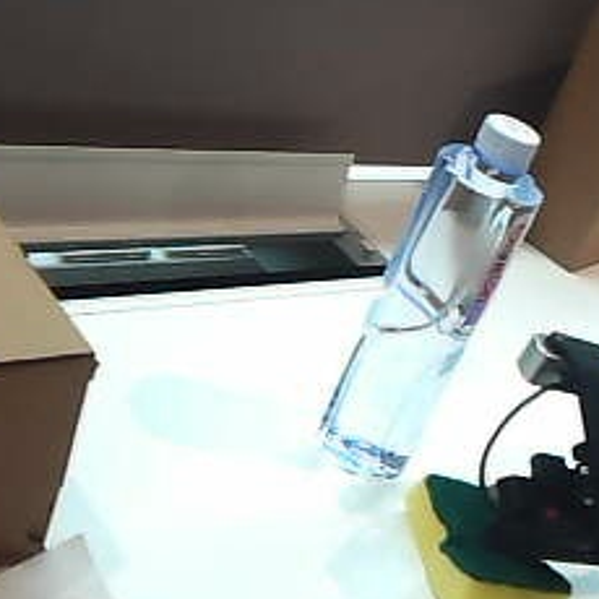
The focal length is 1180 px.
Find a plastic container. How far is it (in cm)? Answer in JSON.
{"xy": [477, 207], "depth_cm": 62.6}
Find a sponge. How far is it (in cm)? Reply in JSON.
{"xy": [483, 584], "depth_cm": 62.6}
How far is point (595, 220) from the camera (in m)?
1.079
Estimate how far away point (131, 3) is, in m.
0.788
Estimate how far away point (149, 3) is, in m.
0.797
